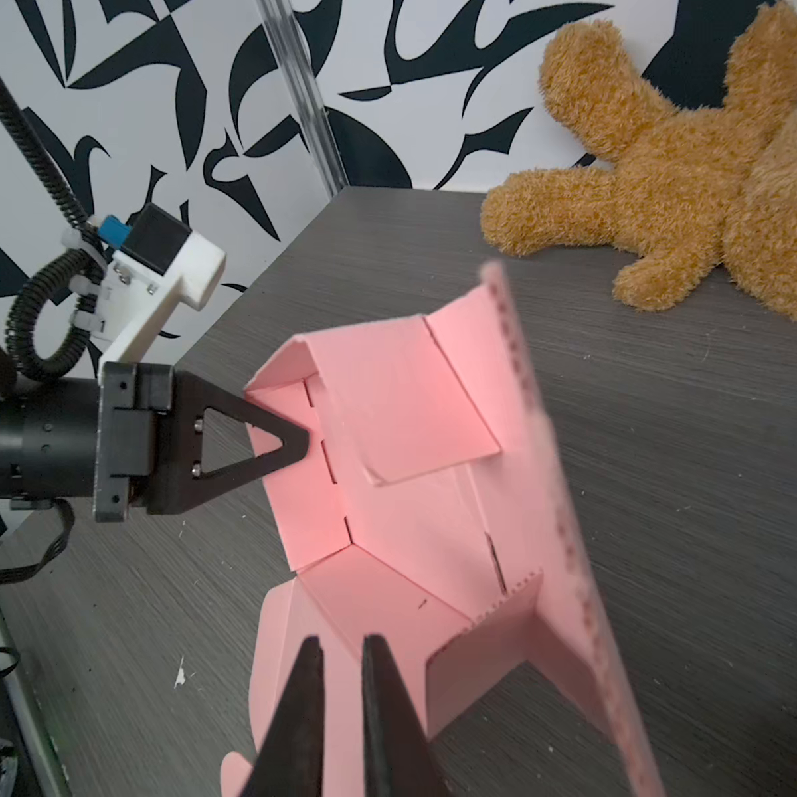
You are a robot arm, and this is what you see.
tell me up or down in the wrist image to point at the pink box at pixel (392, 427) Up.
Is the pink box at pixel (392, 427) located on the left relative to the gripper in this image? No.
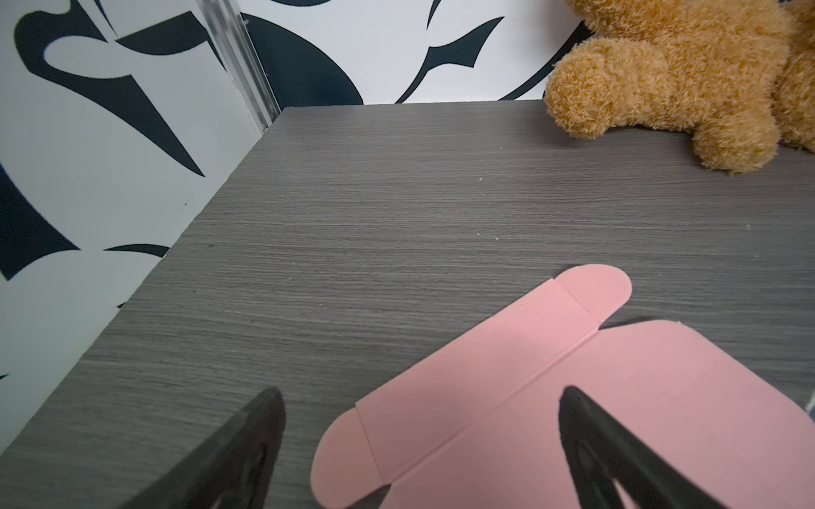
tell me up or down in the wrist image to point at the pink sheet at pixel (526, 433) Down.
Is the pink sheet at pixel (526, 433) located on the left relative to the gripper in this image? No.
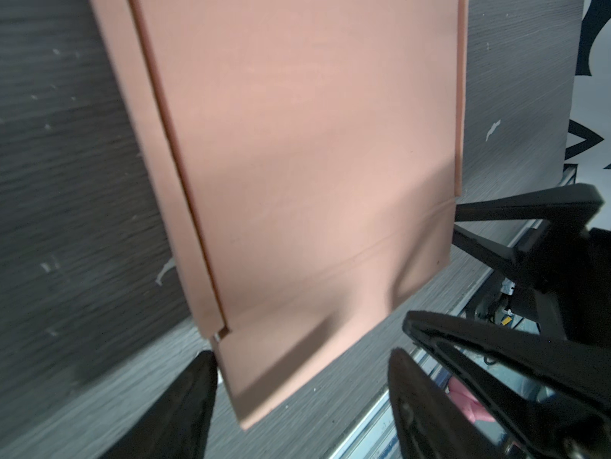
tell me up or down in the wrist image to point at the sheet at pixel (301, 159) Up.
